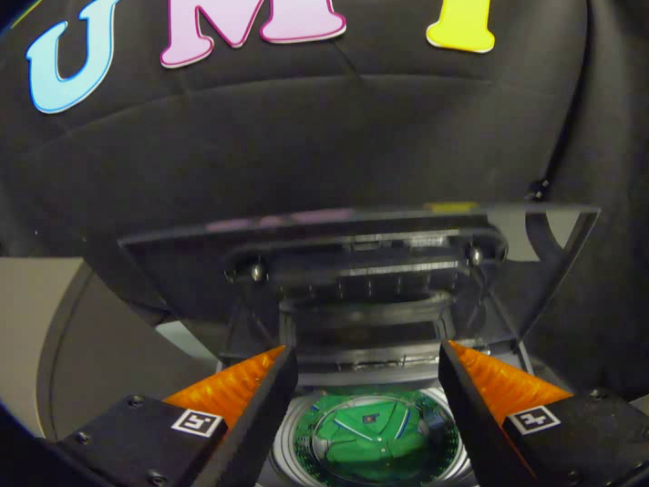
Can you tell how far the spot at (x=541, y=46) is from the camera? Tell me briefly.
Estimated at 369mm.

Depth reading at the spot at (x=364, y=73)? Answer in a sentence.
The camera is 468mm from the spot at (x=364, y=73).

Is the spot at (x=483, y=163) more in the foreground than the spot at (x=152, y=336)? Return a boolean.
false

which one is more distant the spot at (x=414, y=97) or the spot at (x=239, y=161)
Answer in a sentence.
The spot at (x=239, y=161) is the farther one.

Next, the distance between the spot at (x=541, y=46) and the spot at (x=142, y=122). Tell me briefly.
Somewhere around 887mm.

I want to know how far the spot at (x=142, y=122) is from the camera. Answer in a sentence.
The camera is 503mm from the spot at (x=142, y=122).

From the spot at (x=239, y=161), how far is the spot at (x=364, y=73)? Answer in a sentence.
My estimate is 324mm.

